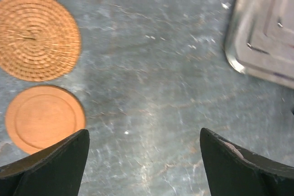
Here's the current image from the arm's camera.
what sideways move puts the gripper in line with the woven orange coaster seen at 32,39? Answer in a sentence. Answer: The side-to-side move that centers the gripper on the woven orange coaster seen at 32,39 is 12.6 centimetres to the left.
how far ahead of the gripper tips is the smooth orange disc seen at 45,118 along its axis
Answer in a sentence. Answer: For the fingertips to be even with the smooth orange disc seen at 45,118, the arm must advance 6.3 centimetres.
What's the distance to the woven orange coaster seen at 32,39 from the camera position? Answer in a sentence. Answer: From where the picture was taken, the woven orange coaster seen at 32,39 is about 22.1 centimetres away.
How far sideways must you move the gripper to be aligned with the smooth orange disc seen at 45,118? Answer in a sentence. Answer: For the fingers to line up with the smooth orange disc seen at 45,118, the hand should shift 12.1 centimetres to the left.
